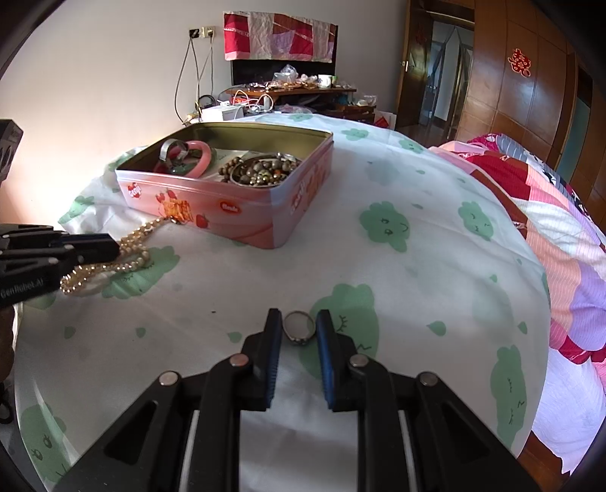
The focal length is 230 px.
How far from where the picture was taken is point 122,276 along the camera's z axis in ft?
0.46

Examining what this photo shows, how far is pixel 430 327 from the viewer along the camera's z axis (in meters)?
0.12

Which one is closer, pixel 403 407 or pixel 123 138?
pixel 403 407

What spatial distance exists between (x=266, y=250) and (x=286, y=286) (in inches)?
1.34

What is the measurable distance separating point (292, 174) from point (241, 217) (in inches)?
1.74

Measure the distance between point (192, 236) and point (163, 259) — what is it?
0.098ft

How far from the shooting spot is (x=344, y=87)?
1.29m

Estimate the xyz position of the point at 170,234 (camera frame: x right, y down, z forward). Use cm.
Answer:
(-10.4, -1.9, 17.2)

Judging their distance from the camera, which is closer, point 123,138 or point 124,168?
point 124,168

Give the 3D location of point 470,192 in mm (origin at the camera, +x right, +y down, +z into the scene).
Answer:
(221, -83, 225)

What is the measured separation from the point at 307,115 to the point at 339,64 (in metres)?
1.84

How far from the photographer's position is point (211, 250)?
161 millimetres

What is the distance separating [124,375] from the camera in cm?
9.3

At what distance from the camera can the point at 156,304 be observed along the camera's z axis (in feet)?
0.42

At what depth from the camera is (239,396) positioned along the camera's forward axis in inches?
2.54

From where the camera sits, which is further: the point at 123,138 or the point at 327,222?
the point at 123,138

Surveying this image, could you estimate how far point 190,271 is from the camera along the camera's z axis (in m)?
0.15

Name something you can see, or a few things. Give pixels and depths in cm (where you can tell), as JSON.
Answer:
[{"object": "small ring", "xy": [299, 328]}, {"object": "round desk", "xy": [435, 287], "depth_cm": 13.8}]
